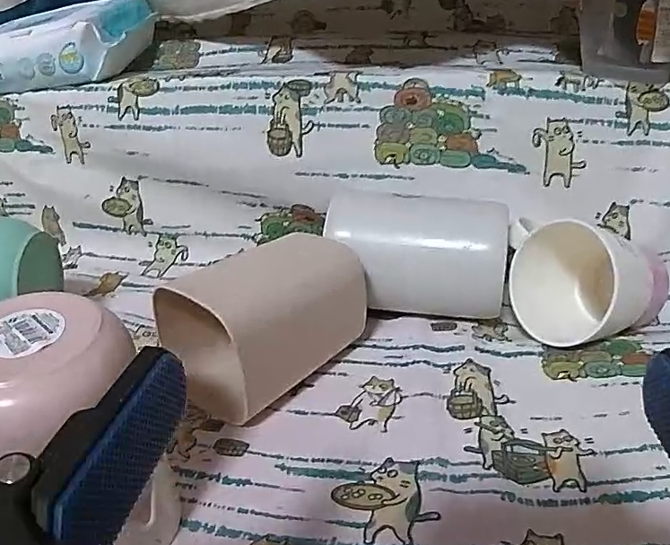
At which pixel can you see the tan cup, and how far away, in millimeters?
(263,329), 259 millimeters

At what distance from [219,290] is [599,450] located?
19.9cm

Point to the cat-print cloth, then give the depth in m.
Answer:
[416,493], 0.224 m

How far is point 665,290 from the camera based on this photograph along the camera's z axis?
1.129 feet

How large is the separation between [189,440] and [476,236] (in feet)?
0.647

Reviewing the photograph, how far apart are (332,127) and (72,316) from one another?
25.2 cm

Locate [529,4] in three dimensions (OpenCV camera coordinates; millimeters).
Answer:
(187, -260, 468)

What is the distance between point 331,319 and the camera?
0.300m

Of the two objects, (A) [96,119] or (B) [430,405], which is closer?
(B) [430,405]

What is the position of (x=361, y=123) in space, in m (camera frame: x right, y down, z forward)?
(0.018, -0.106, 0.384)

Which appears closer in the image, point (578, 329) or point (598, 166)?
point (578, 329)

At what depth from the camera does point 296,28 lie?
50.6 cm

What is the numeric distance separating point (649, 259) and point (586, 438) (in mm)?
158

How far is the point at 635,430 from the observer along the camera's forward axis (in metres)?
0.244

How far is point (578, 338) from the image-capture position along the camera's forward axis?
31.8 centimetres

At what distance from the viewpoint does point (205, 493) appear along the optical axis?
0.228 meters

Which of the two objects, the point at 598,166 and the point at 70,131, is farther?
the point at 70,131

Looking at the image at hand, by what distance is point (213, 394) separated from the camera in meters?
0.277

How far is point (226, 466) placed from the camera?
0.805ft
